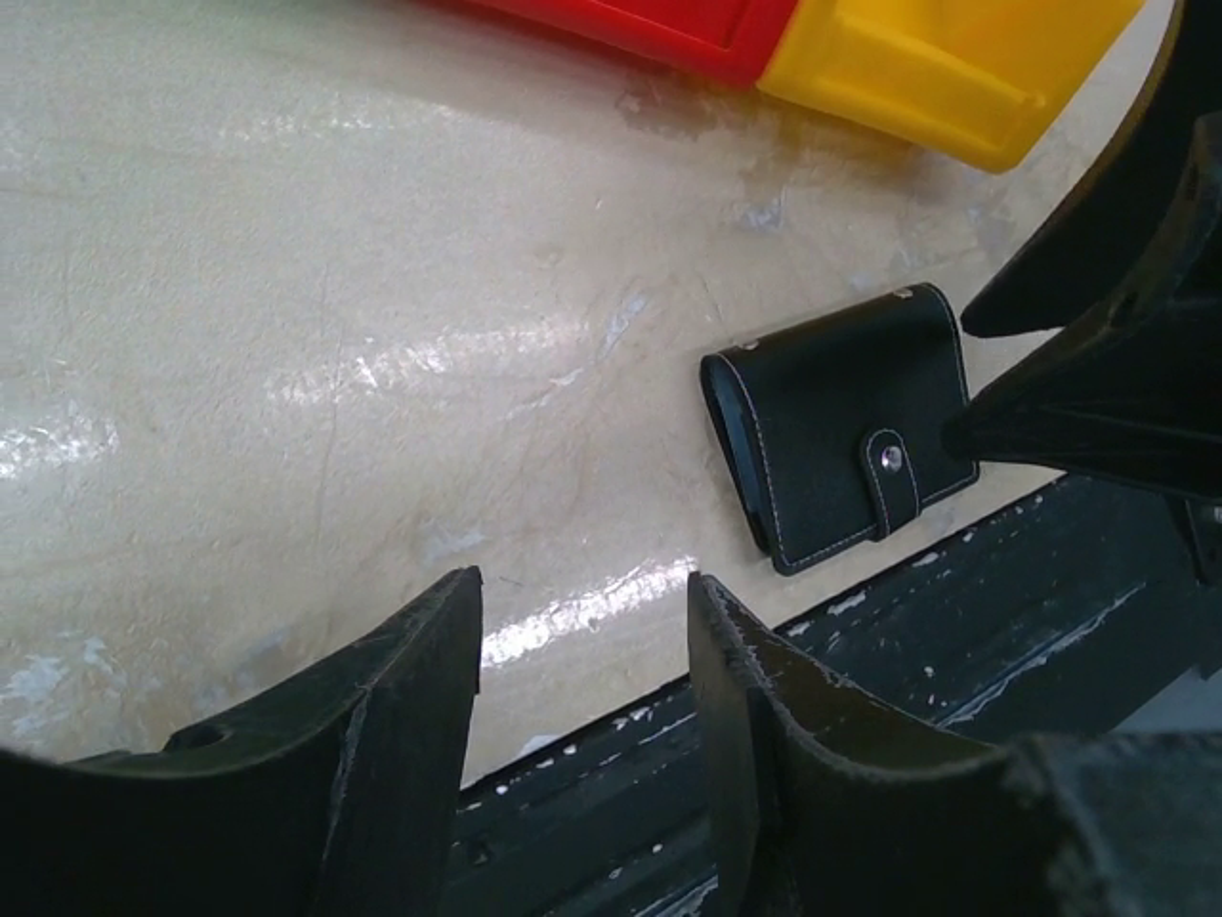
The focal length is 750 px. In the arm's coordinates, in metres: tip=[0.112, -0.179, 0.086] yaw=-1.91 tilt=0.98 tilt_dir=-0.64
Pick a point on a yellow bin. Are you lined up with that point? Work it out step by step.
Yellow bin: pixel (965, 77)
Spot straight below the gripper: (485, 565)
Error right in the picture ≈ 0.150 m
Error up in the picture ≈ 0.164 m
Picture right, in the arm's axes = (cos(yaw), sin(yaw)) = (cos(-1.91), sin(-1.91)) = (-0.333, -0.943)
Picture up, in the arm's axes = (-sin(yaw), cos(yaw)) = (0.943, -0.333)
Move = error right × picture right + error up × picture up = 0.150 × (-0.333, -0.943) + 0.164 × (0.943, -0.333) = (0.105, -0.196) m
Goal = tip + move = (0.112, -0.179) + (0.105, -0.196) = (0.217, -0.375) m
Length of the move = √(0.105² + (-0.196)²) = 0.222 m
Lined up (within 0.02 m)? 0.222 ≥ 0.02, so no
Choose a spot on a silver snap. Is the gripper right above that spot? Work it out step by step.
Silver snap: pixel (892, 457)
Spot straight below the gripper: (485, 565)
Error right in the picture ≈ 0.138 m
Error up in the picture ≈ 0.036 m
Picture right, in the arm's axes = (cos(yaw), sin(yaw)) = (cos(-1.91), sin(-1.91)) = (-0.333, -0.943)
Picture up, in the arm's axes = (-sin(yaw), cos(yaw)) = (0.943, -0.333)
Move = error right × picture right + error up × picture up = 0.138 × (-0.333, -0.943) + 0.036 × (0.943, -0.333) = (-0.012, -0.142) m
Goal = tip + move = (0.112, -0.179) + (-0.012, -0.142) = (0.100, -0.321) m
Length of the move = √((-0.012)² + (-0.142)²) = 0.143 m
Lined up (within 0.02 m)? 0.143 ≥ 0.02, so no
